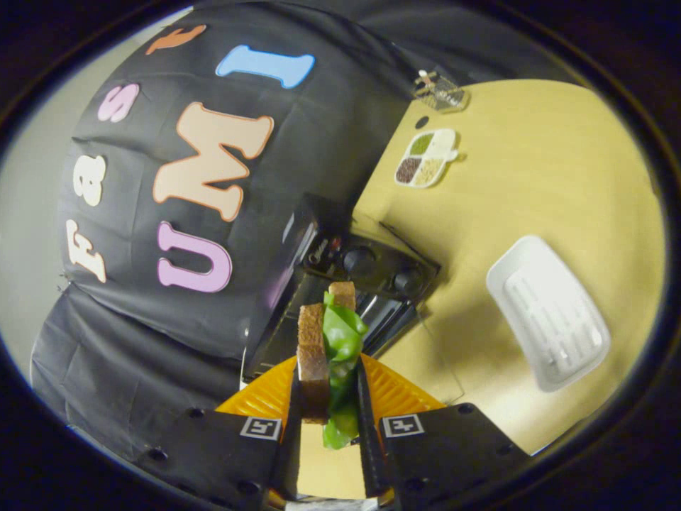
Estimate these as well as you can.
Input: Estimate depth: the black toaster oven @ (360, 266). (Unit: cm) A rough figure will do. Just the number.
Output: 24
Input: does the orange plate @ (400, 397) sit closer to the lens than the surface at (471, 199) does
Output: yes
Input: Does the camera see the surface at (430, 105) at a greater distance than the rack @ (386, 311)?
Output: yes
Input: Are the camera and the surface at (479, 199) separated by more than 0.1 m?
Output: yes
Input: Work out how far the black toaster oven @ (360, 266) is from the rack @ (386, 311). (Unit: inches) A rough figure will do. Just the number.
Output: 5
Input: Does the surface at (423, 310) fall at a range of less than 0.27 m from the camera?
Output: no
